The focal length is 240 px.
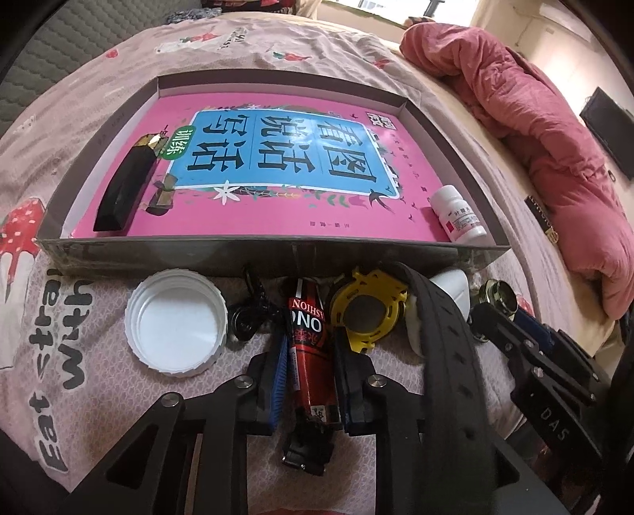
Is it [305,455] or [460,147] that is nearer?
[305,455]

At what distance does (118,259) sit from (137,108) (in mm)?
181

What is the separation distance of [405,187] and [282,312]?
0.461ft

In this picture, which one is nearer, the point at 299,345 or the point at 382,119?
the point at 299,345

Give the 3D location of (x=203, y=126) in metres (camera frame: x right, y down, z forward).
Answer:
(-0.095, -0.125, 0.169)

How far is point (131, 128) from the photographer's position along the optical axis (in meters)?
0.149

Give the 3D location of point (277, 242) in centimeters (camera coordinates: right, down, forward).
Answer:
(-1.4, -1.2, 9.8)

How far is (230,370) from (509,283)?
9.15 inches

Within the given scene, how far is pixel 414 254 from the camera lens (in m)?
0.120

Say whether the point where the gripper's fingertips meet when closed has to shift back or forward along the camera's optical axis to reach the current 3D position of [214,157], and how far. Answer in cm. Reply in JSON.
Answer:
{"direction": "forward", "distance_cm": 2.2}

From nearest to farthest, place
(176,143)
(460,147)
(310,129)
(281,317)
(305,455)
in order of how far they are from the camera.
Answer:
(305,455), (281,317), (176,143), (310,129), (460,147)

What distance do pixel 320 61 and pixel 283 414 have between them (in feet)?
1.677

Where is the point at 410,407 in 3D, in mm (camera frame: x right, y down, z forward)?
(30, 42, 64)

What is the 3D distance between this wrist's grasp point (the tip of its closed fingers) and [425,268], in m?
0.079

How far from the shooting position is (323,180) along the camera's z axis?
0.162m

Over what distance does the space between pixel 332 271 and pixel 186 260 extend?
73 millimetres

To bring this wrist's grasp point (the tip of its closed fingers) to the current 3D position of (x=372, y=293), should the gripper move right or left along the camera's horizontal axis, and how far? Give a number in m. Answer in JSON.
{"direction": "right", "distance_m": 0.030}

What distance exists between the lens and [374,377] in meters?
0.079

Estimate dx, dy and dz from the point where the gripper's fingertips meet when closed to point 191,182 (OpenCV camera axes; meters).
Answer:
(-0.079, -0.092, 0.007)

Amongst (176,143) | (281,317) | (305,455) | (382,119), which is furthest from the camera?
(382,119)

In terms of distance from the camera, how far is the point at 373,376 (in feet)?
0.261

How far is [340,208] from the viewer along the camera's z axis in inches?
6.00

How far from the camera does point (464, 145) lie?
0.941 ft

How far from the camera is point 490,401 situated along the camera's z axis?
120mm

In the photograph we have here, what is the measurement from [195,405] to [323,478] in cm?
7.7

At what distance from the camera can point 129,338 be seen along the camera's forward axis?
0.082 m
